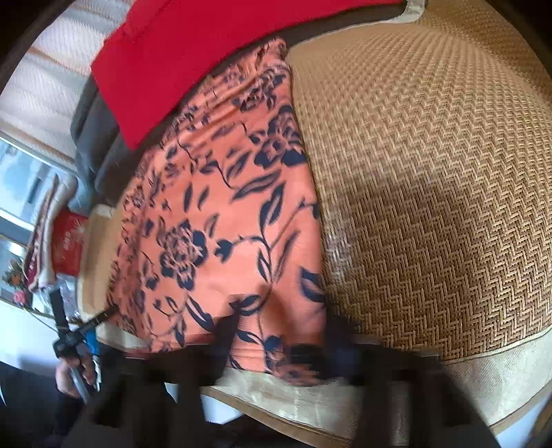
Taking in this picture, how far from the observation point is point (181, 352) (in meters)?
0.072

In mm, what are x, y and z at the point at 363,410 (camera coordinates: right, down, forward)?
(25, 50, 42)

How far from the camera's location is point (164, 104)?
43.6 centimetres

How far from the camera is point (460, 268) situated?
71mm

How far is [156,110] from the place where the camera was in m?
0.448

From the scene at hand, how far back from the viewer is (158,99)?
0.420 meters

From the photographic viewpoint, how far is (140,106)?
17.05 inches

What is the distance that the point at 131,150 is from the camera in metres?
0.564

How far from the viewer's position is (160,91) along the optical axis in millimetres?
403

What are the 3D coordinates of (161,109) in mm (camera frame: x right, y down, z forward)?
(-327, -356, 448)

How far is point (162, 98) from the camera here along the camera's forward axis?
42.0 centimetres
